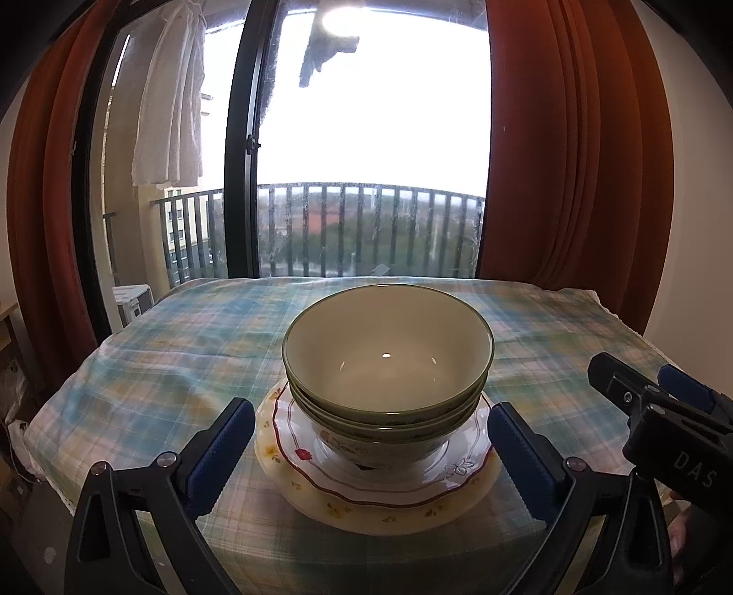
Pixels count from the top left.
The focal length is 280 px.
Q1. Can you tell how far the larger cream plate at 380,515 is from the camera in mm? A rough figure will do. Reply in plain English.
A1. The estimated depth of the larger cream plate at 380,515 from the camera is 137 mm.

Q2. depth of the white scalloped plate at 463,465
I need it in mm. A rough figure will do. Reply in plain English.
A2. From where the picture was taken, the white scalloped plate at 463,465 is about 167 mm away.

Q3. Can you tell how far the table at 151,375 is from the camera in mm? A rough figure will do. Reply in plain English.
A3. The scene depth at the table at 151,375 is 283 mm.

Q4. Tell me the distance between the white scalloped plate at 463,465 and the table at 151,375. I need it in mm. A rough figure will do. Reply in plain English.
A4. The estimated distance from the table at 151,375 to the white scalloped plate at 463,465 is 370 mm.

Q5. Please tell me the depth of the point at 316,227 as seen from the camera. I need it in mm. A rough figure will do. Reply in plain English.
A5. The estimated depth of the point at 316,227 from the camera is 782 mm.

